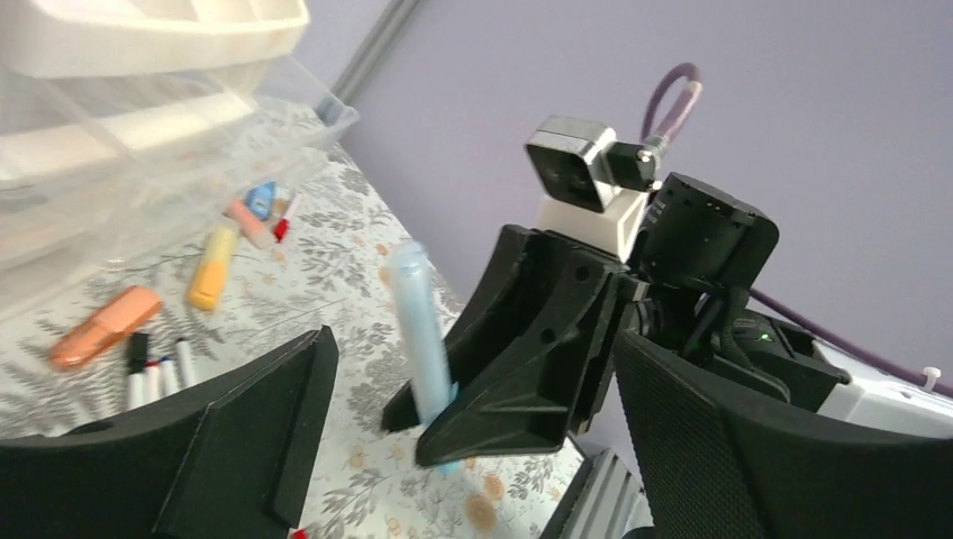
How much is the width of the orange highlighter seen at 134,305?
0.025 m
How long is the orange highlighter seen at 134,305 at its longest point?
0.082 m
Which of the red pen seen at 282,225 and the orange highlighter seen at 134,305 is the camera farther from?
the red pen
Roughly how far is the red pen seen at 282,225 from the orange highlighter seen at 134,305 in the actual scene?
0.204 m
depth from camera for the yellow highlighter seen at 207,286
0.413 m
